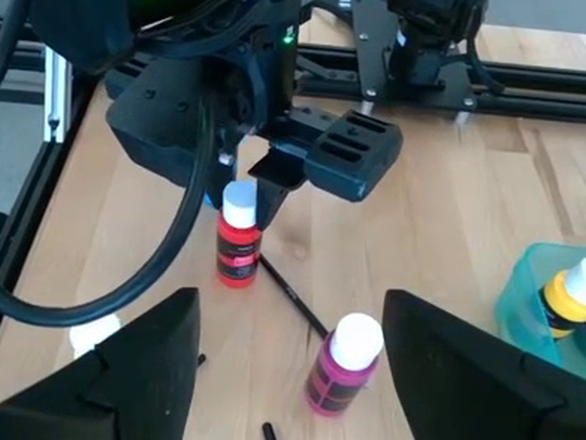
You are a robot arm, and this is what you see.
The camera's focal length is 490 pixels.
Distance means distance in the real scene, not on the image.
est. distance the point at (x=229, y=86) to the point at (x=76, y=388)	0.19 m
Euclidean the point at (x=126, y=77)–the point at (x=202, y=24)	0.10 m
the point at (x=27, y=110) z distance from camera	1.68 m
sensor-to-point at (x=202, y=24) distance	0.20 m
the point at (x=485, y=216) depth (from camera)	0.47 m
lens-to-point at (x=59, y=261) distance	0.38 m
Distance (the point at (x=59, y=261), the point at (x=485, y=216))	0.39 m
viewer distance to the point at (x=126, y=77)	0.28 m
